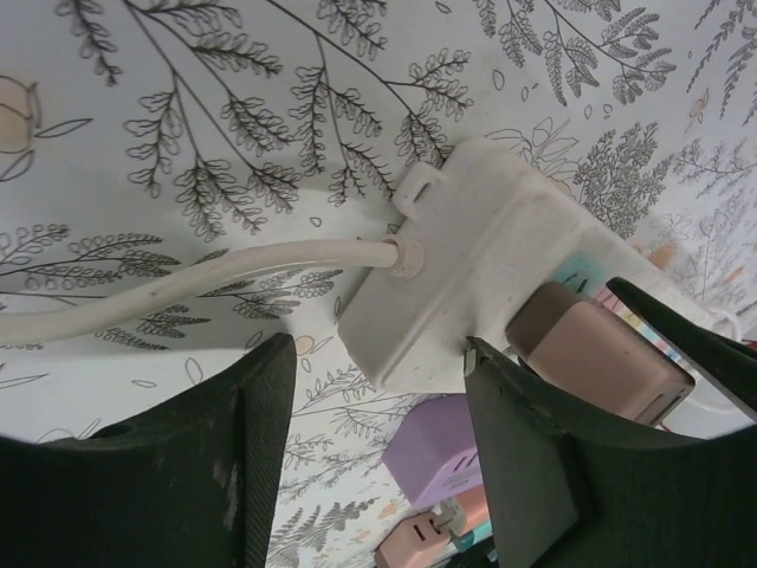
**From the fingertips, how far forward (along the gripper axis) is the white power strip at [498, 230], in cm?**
0.7

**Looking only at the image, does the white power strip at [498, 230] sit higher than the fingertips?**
yes

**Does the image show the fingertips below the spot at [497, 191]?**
yes

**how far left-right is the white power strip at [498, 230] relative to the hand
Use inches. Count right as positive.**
1.2

